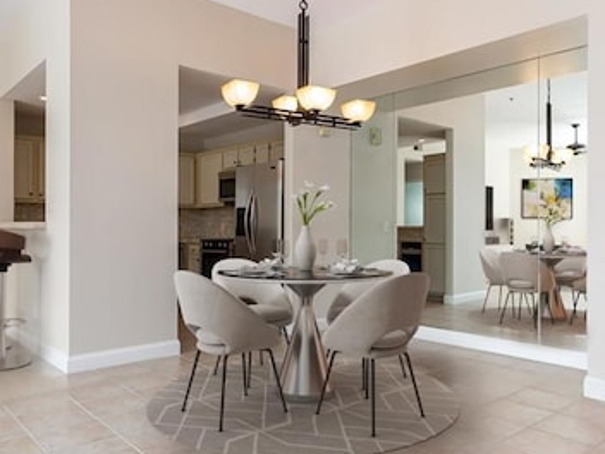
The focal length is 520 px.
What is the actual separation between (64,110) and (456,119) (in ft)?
12.0

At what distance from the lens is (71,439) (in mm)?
2775

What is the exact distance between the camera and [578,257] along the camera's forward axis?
424cm

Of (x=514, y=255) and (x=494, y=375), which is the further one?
(x=514, y=255)

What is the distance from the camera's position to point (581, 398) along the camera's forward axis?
332cm

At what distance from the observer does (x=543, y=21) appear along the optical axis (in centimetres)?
359

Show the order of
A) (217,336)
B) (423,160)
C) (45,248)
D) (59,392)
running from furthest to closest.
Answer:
(423,160)
(45,248)
(59,392)
(217,336)

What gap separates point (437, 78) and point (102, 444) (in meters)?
4.10

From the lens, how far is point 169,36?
4576 mm

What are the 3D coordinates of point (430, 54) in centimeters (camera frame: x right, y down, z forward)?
(108, -145, 433)

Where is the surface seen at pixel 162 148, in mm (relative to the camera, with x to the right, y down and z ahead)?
(-1186, -668, 4541)

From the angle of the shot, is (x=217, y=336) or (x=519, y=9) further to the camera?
(x=519, y=9)

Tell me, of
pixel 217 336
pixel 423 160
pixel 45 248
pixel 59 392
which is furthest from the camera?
pixel 423 160

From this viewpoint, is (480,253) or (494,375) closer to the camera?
(494,375)

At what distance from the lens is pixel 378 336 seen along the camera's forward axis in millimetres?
2782

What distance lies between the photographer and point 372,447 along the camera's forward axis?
258 centimetres

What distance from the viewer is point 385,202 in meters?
5.90

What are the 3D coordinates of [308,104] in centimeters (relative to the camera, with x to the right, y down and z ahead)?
(5, -85, 360)

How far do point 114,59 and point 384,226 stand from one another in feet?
10.5

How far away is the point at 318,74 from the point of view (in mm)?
5497

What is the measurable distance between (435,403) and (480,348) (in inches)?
67.7

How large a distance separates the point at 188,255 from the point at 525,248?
519 cm

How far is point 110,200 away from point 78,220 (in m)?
0.30
